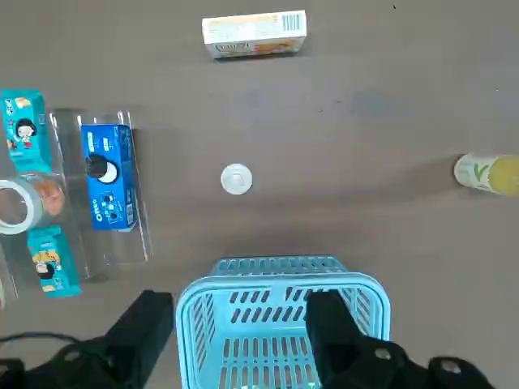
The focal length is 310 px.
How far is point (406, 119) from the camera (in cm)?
58.8
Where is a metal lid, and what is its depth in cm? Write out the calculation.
Pixel: (236, 180)
Edge pixels: (220, 179), (252, 179)
Size in the image = 252 − 220 = 32 px
Actual size ≈ 6.1 cm
Depth = focal length × actual size / size in the image = 310 × 6.1 / 32 = 59.1 cm
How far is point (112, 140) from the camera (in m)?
0.506
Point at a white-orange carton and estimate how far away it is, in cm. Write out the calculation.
Pixel: (254, 34)
Edge pixels: (203, 39), (307, 31)
Size in the image = √((307 − 203)² + (39 − 31)²) = 104 px
Actual size ≈ 15.6 cm
Depth = focal length × actual size / size in the image = 310 × 15.6 / 104 = 46.5 cm
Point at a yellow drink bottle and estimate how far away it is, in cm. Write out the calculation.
Pixel: (486, 173)
Edge pixels: (484, 190), (486, 155)
Size in the image = √((486 − 484)² + (190 − 155)²) = 35 px
Actual size ≈ 6.1 cm
Depth = focal length × actual size / size in the image = 310 × 6.1 / 35 = 54.0 cm
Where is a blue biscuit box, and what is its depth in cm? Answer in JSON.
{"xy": [108, 188], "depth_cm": 52.0}
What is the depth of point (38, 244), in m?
0.498
